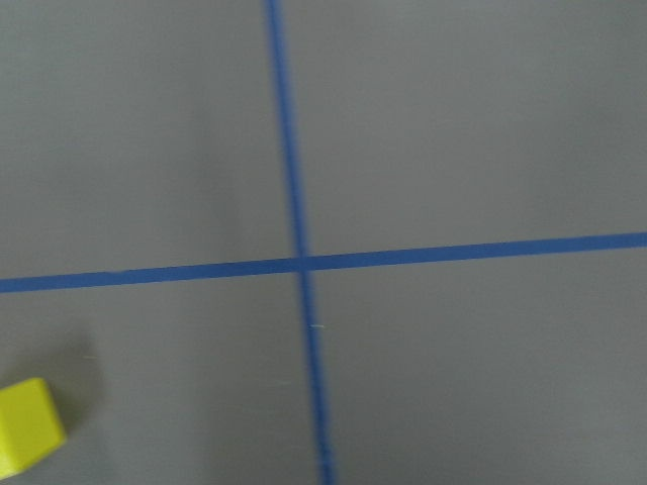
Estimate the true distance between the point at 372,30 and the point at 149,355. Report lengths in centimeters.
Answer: 27.8
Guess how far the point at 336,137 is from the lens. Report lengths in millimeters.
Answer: 331
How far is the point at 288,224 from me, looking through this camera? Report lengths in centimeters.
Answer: 33.1
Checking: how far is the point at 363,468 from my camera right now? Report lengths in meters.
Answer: 0.327
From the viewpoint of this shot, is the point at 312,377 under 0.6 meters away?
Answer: yes
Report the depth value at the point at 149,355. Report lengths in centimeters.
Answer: 33.1
